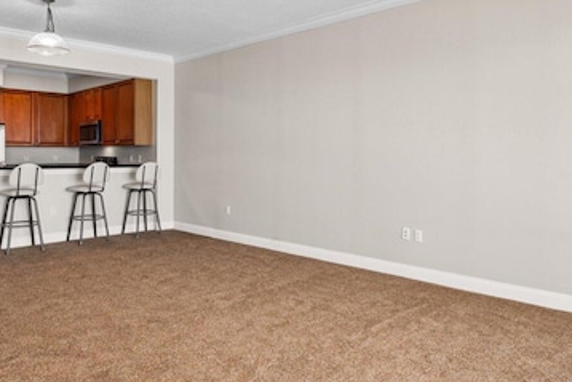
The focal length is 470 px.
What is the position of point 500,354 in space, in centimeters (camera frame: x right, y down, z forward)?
(124, 93, 284)

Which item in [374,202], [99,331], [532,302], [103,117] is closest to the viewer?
[99,331]

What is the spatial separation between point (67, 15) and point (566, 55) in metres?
4.64

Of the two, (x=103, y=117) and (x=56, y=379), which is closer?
(x=56, y=379)

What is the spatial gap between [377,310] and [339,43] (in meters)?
2.79

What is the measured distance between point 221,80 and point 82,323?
3.88m

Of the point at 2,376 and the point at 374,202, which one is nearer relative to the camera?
the point at 2,376

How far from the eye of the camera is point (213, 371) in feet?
8.51

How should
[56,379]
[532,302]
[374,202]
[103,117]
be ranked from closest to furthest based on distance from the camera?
1. [56,379]
2. [532,302]
3. [374,202]
4. [103,117]

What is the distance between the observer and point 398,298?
3864mm

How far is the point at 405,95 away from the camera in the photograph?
4.38 m

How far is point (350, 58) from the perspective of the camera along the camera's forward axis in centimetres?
480

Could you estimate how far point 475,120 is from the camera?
12.9 feet

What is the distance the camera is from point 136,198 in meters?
6.92

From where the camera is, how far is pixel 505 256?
385 cm

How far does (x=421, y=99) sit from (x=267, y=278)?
217cm

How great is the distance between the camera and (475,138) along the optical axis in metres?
3.95

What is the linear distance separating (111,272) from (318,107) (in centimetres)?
273

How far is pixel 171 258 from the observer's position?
5.27 metres

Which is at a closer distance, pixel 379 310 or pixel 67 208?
pixel 379 310

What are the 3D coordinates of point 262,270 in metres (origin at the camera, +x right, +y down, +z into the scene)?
(-0.23, 0.78, 4.73)

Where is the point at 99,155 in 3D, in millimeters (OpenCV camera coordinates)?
(-3249, -629, 8124)

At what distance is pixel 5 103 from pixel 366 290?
22.2 feet
